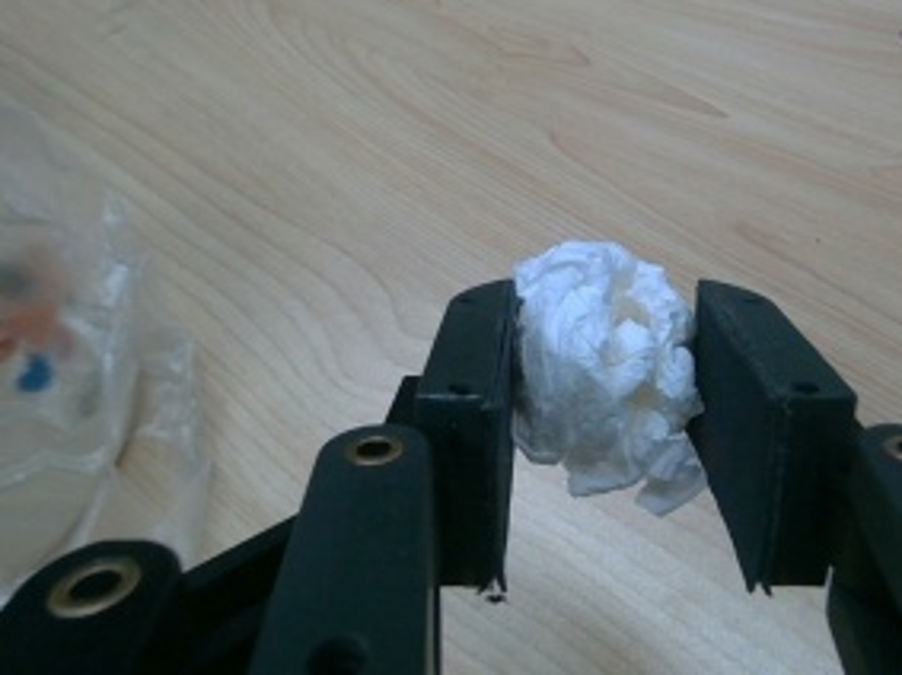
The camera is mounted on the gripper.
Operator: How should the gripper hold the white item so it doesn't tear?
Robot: Squeeze gently from both sides
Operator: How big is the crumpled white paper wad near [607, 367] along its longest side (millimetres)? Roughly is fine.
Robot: 37 mm
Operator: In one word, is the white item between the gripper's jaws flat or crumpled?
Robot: Crumpled
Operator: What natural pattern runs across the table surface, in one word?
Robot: Woodgrain
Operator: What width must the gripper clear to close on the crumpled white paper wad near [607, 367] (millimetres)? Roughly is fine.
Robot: 23 mm
